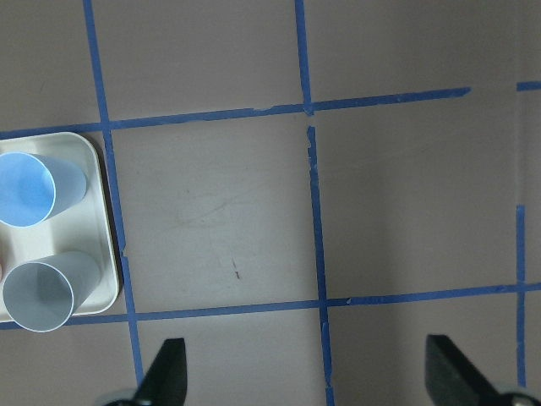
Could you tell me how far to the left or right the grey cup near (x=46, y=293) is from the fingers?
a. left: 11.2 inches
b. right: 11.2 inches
a
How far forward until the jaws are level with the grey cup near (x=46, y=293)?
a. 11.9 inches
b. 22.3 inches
a
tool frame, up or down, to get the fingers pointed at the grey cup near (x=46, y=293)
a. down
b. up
a
